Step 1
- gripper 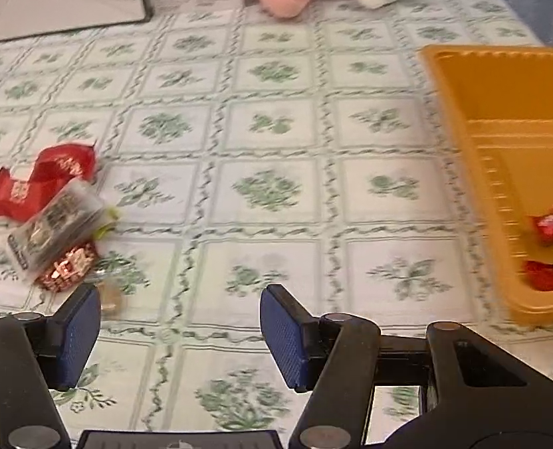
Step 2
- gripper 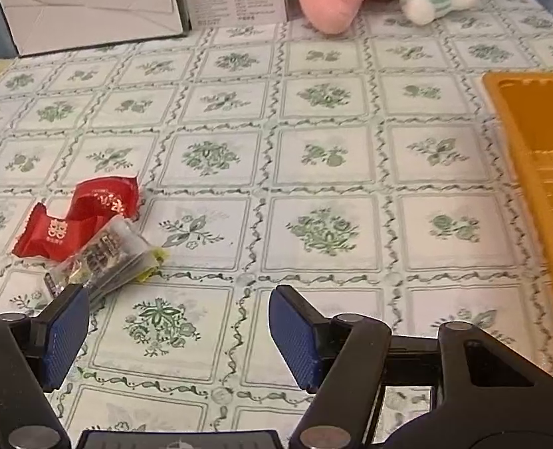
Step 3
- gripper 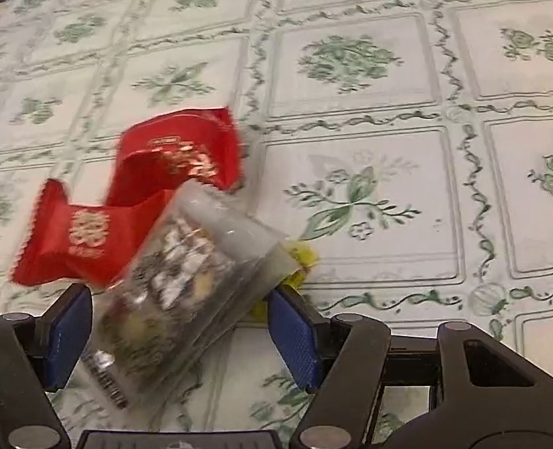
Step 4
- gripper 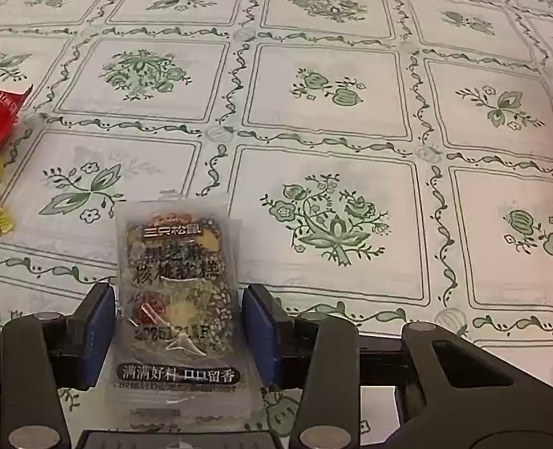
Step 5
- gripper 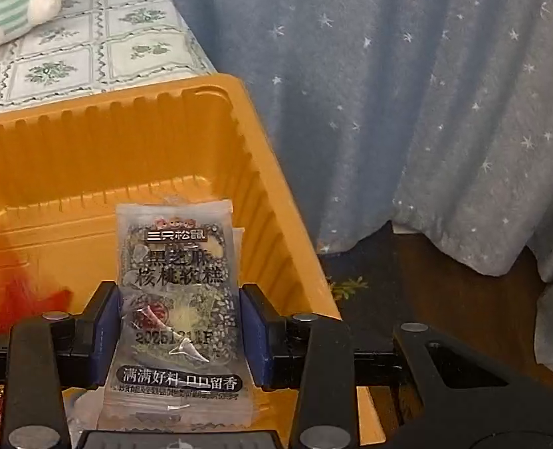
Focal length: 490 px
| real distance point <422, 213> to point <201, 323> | 1135 mm |
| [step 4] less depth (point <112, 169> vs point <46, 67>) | Point <112, 169> |
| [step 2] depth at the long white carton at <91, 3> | 590 mm |
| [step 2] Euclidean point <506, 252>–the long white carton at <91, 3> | 580 mm |
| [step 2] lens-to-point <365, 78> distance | 500 mm |
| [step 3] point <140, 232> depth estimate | 185 mm |
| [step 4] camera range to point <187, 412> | 125 mm |
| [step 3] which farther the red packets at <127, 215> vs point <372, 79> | Point <372, 79> |
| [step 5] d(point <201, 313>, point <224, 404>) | 26 mm |
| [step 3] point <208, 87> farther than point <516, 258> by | 97 mm |
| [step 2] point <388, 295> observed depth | 322 mm |
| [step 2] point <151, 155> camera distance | 451 mm |
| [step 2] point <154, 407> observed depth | 279 mm |
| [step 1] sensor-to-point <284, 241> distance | 353 mm |
